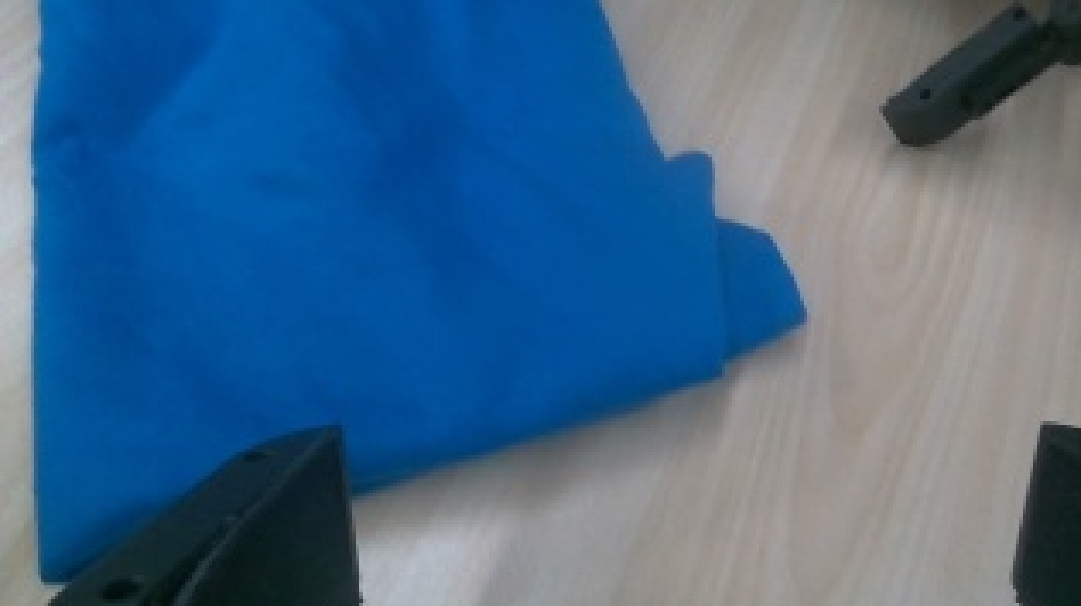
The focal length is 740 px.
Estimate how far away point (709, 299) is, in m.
0.16
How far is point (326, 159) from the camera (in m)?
0.17
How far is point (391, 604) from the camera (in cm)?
14.5
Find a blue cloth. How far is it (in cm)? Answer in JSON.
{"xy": [381, 234], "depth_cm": 16.4}
